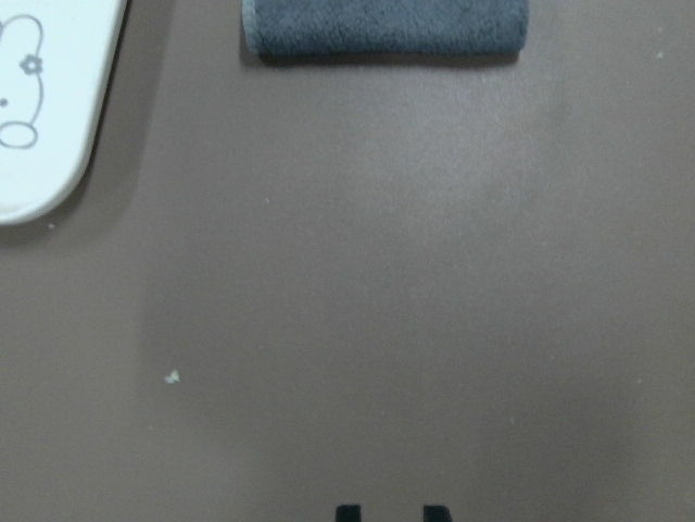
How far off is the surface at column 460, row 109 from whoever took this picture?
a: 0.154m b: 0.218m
b
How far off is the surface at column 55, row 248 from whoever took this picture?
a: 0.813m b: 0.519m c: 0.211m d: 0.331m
c
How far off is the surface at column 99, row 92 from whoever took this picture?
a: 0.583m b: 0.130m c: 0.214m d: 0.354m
c
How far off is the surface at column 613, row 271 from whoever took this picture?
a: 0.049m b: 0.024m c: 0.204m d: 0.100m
c
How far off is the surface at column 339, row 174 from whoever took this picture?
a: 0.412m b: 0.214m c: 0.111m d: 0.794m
b
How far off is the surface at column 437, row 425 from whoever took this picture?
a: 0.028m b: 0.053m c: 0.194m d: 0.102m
c
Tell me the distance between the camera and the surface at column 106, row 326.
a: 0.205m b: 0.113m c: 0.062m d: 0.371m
a
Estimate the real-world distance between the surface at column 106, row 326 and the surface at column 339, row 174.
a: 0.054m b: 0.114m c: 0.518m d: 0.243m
b
